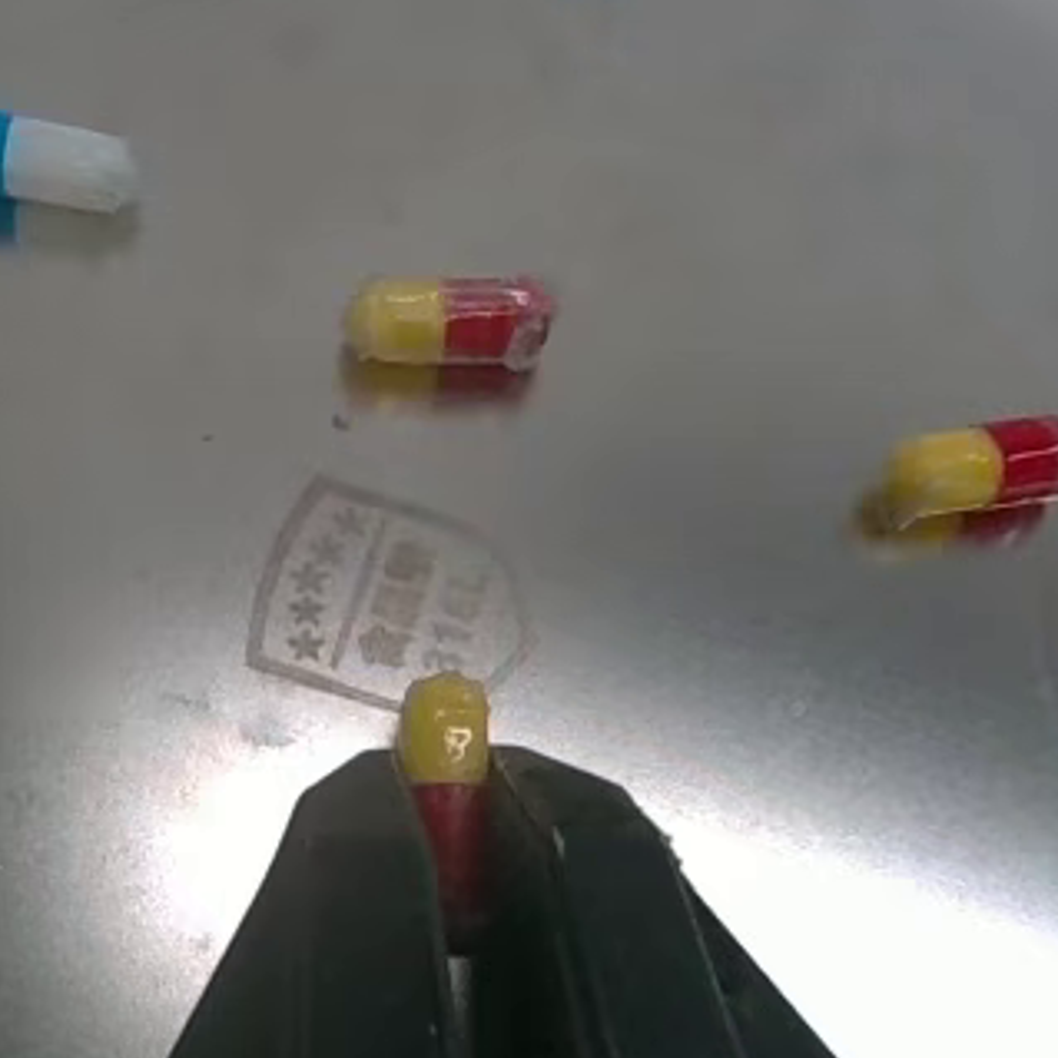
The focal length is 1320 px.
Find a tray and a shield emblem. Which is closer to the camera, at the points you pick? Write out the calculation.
Tray: pixel (926, 71), depth ≈ 14.7 cm
Shield emblem: pixel (393, 585), depth ≈ 11.6 cm
Depths: 11.6 < 14.7
Closer: shield emblem
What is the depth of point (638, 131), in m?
0.141
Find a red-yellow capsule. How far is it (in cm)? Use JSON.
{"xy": [432, 734], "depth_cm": 10.4}
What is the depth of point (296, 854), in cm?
8.6
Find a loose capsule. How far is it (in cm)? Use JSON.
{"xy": [11, 157], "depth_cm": 12.7}
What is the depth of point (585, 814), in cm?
8.6
